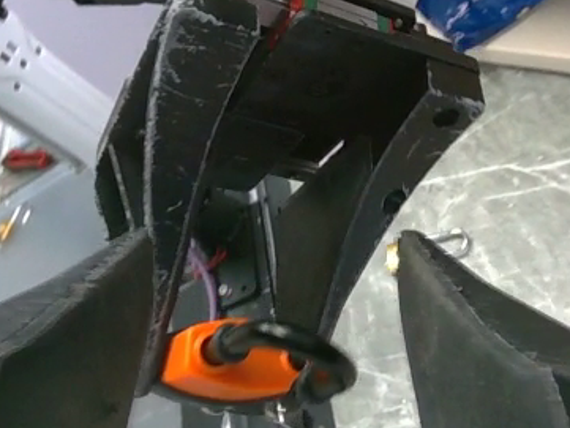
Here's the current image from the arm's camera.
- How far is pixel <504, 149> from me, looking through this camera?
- 56.0 centimetres.
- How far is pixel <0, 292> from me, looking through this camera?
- 91.4 centimetres.
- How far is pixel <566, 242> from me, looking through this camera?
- 49.0 centimetres.
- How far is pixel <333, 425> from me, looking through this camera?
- 53.4 centimetres.
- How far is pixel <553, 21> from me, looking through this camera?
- 55.8 centimetres.
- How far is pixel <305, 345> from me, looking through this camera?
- 14.7 centimetres.
